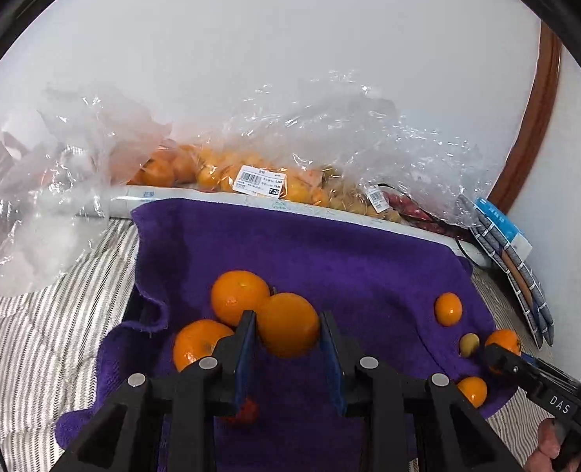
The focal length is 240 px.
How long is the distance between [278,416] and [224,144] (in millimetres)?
301

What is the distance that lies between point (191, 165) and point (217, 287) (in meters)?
0.20

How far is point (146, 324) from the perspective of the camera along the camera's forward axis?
0.361 ft

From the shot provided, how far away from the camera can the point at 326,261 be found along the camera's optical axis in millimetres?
230

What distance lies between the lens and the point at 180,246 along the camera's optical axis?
17.9 cm

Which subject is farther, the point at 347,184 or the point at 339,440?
the point at 347,184

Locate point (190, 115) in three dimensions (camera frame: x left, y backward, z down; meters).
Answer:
(0.142, -0.296, -0.176)

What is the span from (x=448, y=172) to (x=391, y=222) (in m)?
0.20

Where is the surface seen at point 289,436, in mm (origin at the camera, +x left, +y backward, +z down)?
(0, -104, 116)

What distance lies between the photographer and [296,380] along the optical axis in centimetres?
13.5

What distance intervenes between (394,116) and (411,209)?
6.21 inches

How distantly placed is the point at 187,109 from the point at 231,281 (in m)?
0.28

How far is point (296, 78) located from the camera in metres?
0.29

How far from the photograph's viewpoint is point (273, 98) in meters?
0.30

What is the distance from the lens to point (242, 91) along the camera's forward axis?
291mm

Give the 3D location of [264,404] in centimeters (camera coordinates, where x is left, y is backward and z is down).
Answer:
(1.6, -11.8, 10.0)

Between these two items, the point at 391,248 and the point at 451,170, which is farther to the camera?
the point at 451,170

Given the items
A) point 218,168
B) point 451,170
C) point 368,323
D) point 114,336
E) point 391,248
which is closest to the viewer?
point 114,336

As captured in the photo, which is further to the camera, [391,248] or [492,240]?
[492,240]

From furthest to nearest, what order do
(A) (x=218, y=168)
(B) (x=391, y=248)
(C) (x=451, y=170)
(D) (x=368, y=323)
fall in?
(C) (x=451, y=170), (A) (x=218, y=168), (B) (x=391, y=248), (D) (x=368, y=323)

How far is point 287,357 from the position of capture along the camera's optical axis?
10.2 centimetres

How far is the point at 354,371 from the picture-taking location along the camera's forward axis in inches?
2.73

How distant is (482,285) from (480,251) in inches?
2.36
